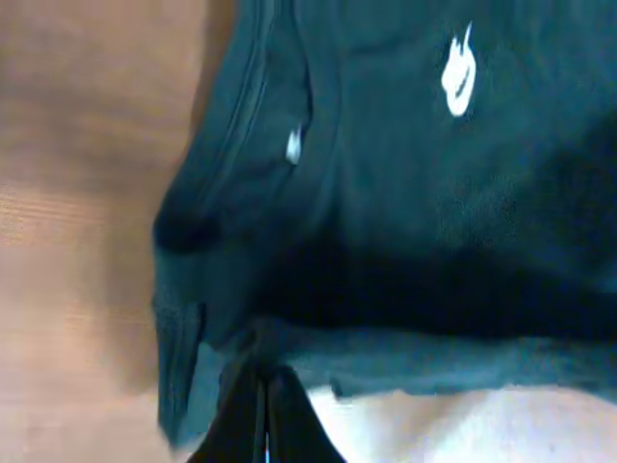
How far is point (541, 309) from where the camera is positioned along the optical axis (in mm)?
298

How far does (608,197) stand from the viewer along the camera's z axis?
319mm

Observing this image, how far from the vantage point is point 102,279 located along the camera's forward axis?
17.5cm

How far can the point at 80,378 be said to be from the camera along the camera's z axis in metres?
0.174

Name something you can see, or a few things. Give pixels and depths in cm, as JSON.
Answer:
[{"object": "T-shirt", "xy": [438, 232], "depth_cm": 25.9}, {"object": "logo", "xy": [459, 73], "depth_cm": 25.4}]

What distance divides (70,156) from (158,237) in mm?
50

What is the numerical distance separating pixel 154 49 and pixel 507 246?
9.44 inches

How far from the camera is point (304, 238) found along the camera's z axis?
0.717 feet

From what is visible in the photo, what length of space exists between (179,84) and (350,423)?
202mm

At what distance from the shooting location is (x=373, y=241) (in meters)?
0.239

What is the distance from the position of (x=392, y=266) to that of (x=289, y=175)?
0.083 metres

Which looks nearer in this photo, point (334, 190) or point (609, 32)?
point (334, 190)

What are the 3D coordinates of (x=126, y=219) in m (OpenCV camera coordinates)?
(-0.081, -0.005, 0.178)

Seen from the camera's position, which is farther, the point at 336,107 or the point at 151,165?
the point at 336,107

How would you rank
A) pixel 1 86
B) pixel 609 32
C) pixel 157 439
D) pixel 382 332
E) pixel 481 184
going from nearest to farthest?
pixel 1 86 < pixel 157 439 < pixel 382 332 < pixel 481 184 < pixel 609 32

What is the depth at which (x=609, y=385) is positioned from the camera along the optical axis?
33.1 centimetres

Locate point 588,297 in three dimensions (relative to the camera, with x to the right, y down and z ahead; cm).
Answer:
(20.0, 4.8, 31.7)

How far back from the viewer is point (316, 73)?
0.214m
